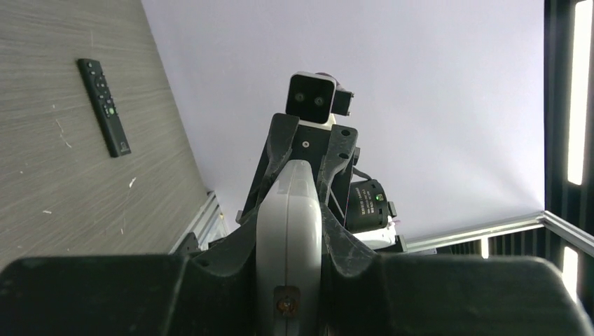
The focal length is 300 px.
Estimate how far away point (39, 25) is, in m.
0.388
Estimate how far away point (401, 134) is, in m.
0.812
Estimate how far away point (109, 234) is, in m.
0.429
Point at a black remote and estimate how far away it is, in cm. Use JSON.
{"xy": [90, 66], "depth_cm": 44.7}
